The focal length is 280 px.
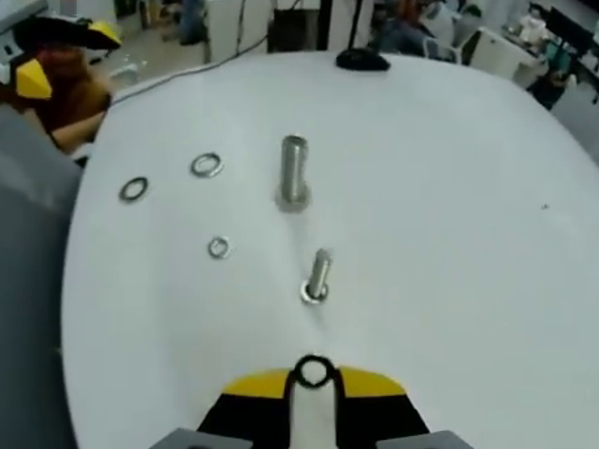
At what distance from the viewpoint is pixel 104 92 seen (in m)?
0.620

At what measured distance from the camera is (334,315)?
7.40 inches

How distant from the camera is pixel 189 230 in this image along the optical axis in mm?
227

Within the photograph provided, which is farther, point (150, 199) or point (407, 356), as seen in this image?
point (150, 199)

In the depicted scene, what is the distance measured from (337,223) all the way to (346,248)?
26 millimetres

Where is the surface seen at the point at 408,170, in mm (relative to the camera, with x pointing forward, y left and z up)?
(286, -120, 62)

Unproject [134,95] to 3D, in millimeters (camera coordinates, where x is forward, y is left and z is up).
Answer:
(391, 294, 239)

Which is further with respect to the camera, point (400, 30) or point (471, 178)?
point (400, 30)

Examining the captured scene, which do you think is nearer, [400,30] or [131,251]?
[131,251]

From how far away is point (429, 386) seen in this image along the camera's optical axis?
157 millimetres

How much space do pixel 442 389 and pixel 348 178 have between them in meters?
0.210

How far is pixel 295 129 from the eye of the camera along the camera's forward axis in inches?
12.53

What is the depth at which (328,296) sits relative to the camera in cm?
19.7

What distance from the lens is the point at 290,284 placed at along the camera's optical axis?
0.202 metres

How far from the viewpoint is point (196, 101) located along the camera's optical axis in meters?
0.361

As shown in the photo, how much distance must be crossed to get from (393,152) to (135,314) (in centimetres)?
30.8

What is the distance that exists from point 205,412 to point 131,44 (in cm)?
528.2
